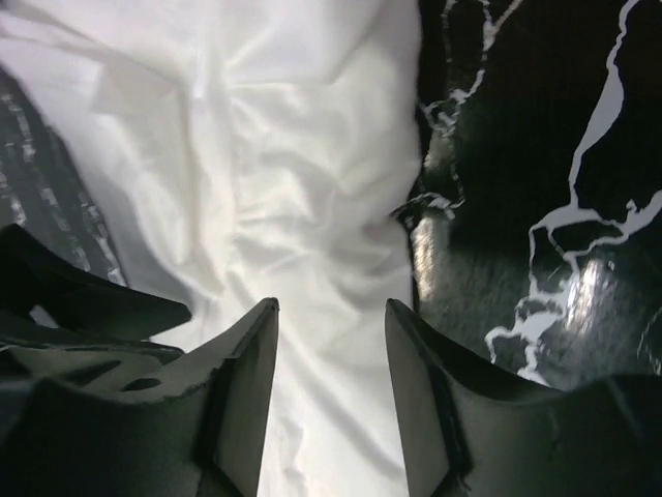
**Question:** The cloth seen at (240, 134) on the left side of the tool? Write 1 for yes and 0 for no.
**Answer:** 1

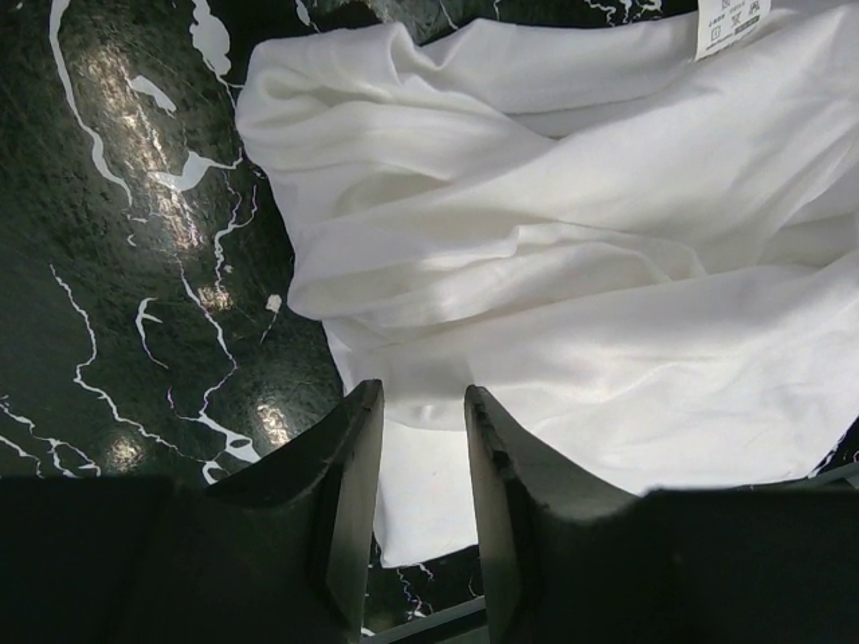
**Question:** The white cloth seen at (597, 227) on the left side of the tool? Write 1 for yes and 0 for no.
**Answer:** 0

